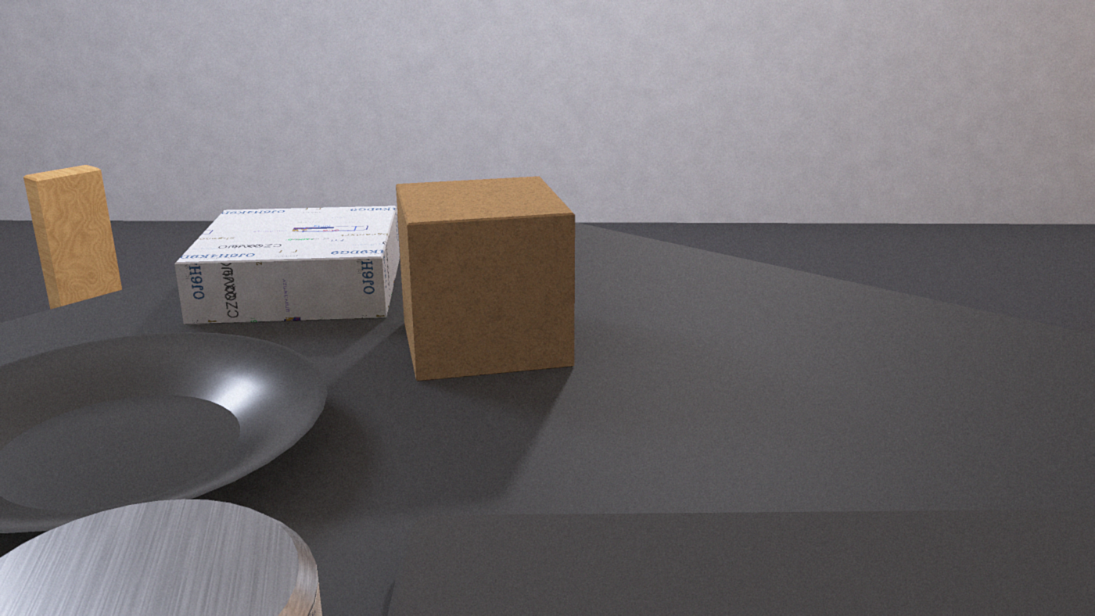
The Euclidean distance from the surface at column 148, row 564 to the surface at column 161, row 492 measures 9.3 cm.
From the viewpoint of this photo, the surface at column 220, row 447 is 34.4 cm away.
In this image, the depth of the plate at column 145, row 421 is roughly 36.3 cm.
